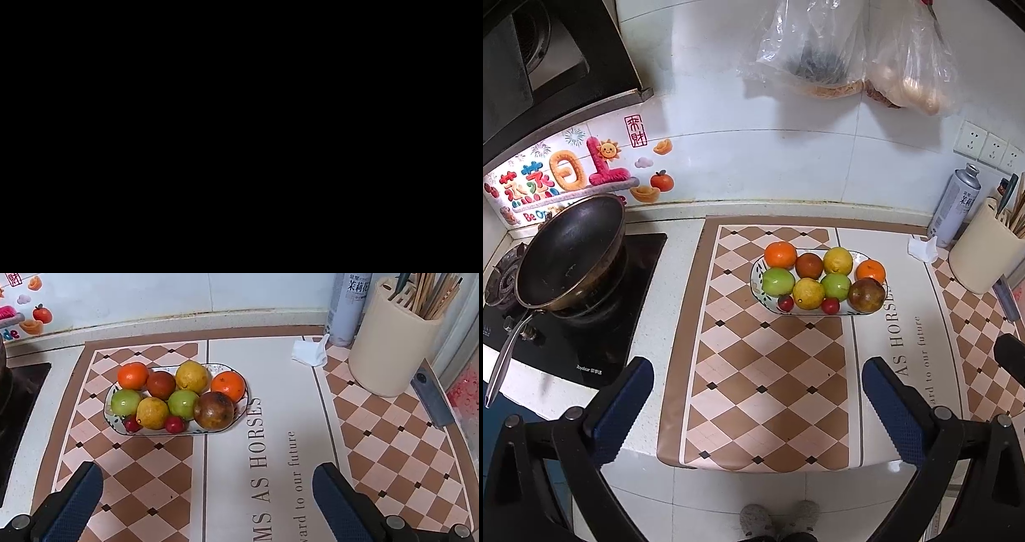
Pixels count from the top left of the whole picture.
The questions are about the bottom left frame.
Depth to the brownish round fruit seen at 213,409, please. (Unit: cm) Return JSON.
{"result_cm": 42.6}
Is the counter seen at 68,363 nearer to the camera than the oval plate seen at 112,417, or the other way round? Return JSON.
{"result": "oval plate"}
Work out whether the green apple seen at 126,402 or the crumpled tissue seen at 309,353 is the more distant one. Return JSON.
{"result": "crumpled tissue"}
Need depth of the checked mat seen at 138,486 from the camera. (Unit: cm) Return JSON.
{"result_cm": 43.4}
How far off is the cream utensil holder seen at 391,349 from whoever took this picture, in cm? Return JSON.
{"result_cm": 40.5}
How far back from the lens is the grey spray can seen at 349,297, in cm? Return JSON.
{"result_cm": 48.1}
